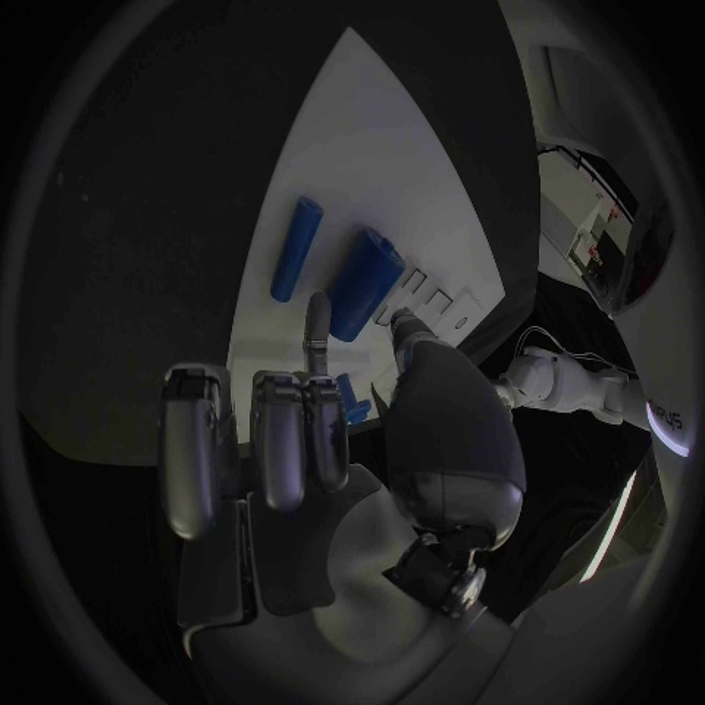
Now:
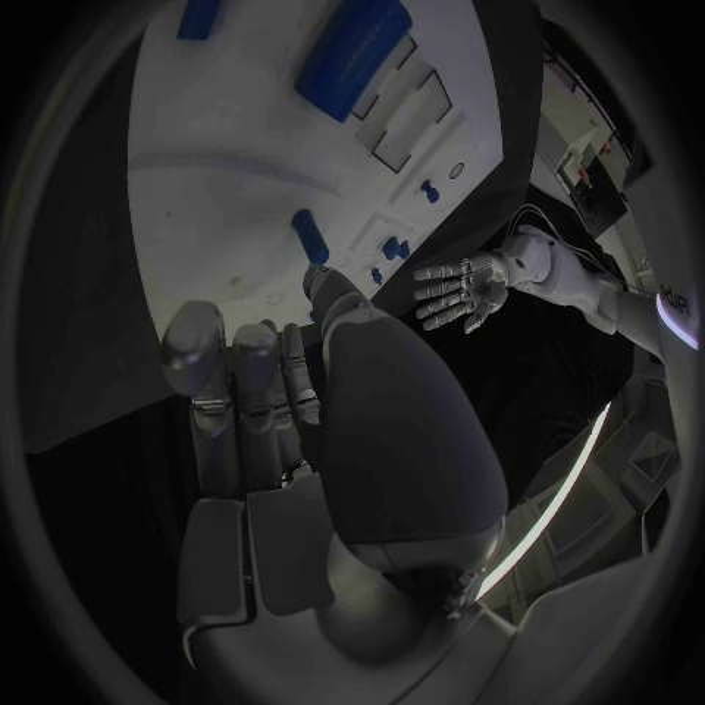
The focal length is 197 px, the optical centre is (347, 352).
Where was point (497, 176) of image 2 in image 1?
[500, 307]
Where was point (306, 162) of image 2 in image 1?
[348, 344]
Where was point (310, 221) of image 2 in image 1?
[347, 380]
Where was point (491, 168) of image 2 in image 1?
[493, 306]
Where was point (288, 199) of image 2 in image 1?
[334, 369]
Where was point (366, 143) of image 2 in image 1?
[389, 333]
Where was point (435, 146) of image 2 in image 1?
[441, 315]
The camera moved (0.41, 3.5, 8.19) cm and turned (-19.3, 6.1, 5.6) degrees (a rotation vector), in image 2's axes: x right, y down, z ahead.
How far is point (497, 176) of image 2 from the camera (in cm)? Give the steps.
Same point in image 1: (500, 307)
Lens distortion: too large to triangulate
Estimated depth ≈ 23.6 cm
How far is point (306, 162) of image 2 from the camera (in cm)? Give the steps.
Same point in image 1: (348, 344)
Lens distortion: too large to triangulate
Estimated depth ≈ 11.5 cm
